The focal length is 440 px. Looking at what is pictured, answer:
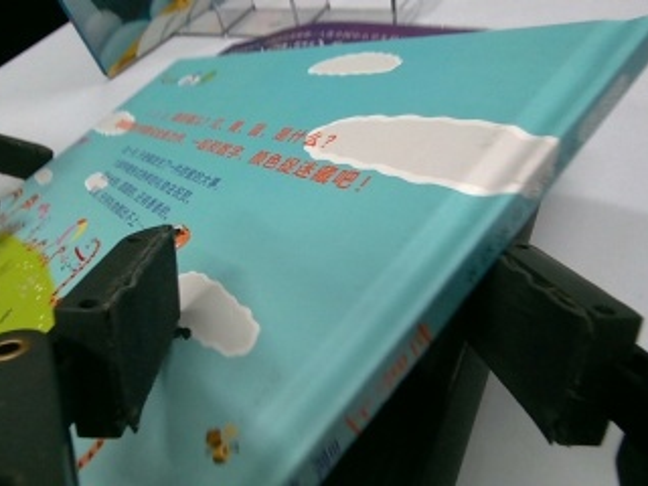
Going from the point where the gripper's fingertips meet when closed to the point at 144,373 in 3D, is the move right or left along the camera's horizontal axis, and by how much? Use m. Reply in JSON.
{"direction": "left", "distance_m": 0.029}

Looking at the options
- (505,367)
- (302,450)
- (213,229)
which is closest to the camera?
(302,450)

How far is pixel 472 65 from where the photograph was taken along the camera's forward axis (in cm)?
12.0

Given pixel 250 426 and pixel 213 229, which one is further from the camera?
pixel 213 229

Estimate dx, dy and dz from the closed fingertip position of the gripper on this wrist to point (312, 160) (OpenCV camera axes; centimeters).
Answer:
(-0.2, -2.9, 0.7)

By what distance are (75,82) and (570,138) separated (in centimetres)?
42.0

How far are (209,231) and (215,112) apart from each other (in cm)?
9.3

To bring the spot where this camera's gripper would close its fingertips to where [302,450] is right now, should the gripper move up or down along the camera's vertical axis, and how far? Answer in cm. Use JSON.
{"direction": "down", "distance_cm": 2.4}

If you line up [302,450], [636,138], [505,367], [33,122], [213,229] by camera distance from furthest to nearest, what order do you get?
[33,122], [636,138], [213,229], [505,367], [302,450]

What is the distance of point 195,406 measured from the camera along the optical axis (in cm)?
7.6

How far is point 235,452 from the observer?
67mm

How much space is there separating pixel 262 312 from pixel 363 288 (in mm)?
20

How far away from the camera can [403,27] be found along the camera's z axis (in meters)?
0.233

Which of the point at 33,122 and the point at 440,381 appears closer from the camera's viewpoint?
the point at 440,381

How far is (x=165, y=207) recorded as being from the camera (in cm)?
14.8

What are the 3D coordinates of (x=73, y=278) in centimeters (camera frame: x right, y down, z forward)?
(-8.5, 1.2, 14.3)

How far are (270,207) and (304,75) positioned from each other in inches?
3.54

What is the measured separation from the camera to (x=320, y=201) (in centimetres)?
10.1

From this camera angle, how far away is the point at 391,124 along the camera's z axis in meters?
0.115

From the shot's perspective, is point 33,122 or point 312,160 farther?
point 33,122

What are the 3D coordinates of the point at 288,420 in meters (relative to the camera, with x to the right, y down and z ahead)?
(-0.006, 0.027, 0.067)

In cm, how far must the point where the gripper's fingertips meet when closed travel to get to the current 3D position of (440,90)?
5.6

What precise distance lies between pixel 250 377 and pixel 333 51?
0.150 meters

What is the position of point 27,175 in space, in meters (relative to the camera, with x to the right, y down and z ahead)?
(-0.178, -0.041, 0.247)

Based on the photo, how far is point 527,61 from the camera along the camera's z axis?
10.7cm

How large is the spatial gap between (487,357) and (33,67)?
0.518 meters

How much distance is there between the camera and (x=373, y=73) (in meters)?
0.151
